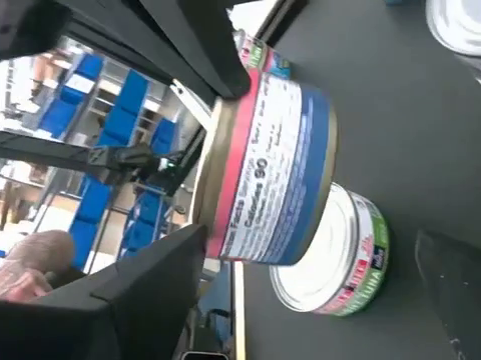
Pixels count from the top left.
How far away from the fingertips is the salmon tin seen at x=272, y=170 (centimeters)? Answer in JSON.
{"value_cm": 2.6}
